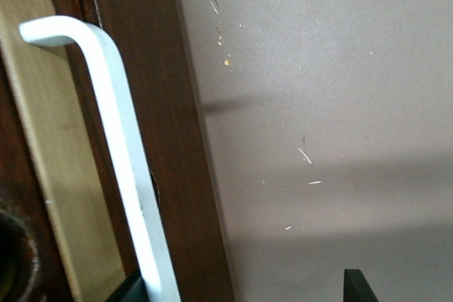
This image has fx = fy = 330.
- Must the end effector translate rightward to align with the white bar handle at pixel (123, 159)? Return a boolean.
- false
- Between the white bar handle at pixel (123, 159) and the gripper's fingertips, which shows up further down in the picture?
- the gripper's fingertips
